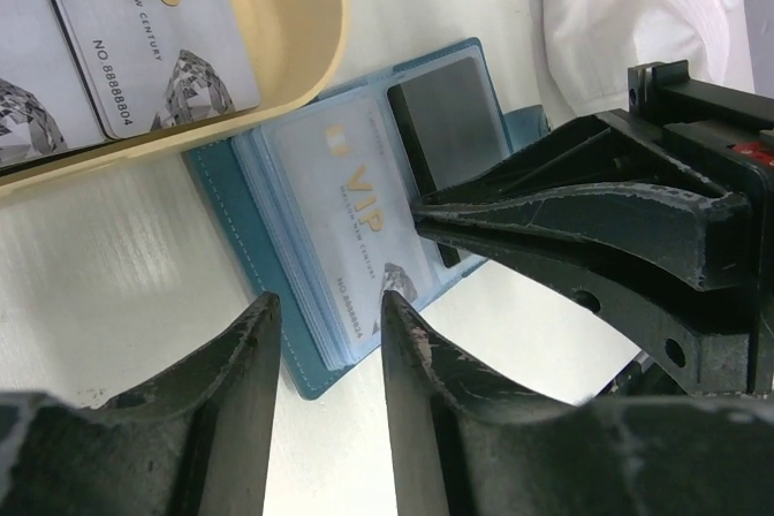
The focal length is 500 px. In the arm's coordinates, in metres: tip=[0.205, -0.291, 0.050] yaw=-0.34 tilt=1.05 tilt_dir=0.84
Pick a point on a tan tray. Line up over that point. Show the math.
Tan tray: at (289, 0)
Where the gripper would land: (268, 297)
Gap right in the picture ≈ -0.004 m
Gap up in the picture ≈ 0.101 m
Picture right, in the arm's axes = (cos(yaw), sin(yaw)) = (cos(-0.34), sin(-0.34)) = (0.943, -0.333)
Picture up, in the arm's axes = (-sin(yaw), cos(yaw)) = (0.333, 0.943)
Move = gap right × picture right + gap up × picture up = -0.004 × (0.943, -0.333) + 0.101 × (0.333, 0.943) = (0.030, 0.097) m
Goal = tip + move = (0.205, -0.291) + (0.030, 0.097) = (0.235, -0.194) m
Distance to move = √(0.030² + 0.097²) = 0.102 m
Lined up already (within 0.02 m)? 0.102 ≥ 0.02, so no
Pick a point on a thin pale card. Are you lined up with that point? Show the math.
Thin pale card: at (146, 12)
Where the gripper would land: (268, 297)
Gap right in the picture ≈ -0.048 m
Gap up in the picture ≈ 0.089 m
Picture right, in the arm's axes = (cos(yaw), sin(yaw)) = (cos(-0.34), sin(-0.34)) = (0.943, -0.333)
Picture up, in the arm's axes = (-sin(yaw), cos(yaw)) = (0.333, 0.943)
Move = gap right × picture right + gap up × picture up = -0.048 × (0.943, -0.333) + 0.089 × (0.333, 0.943) = (-0.016, 0.100) m
Goal = tip + move = (0.205, -0.291) + (-0.016, 0.100) = (0.189, -0.191) m
Distance to move = √((-0.016)² + 0.100²) = 0.101 m
Lined up (within 0.02 m)? 0.101 ≥ 0.02, so no
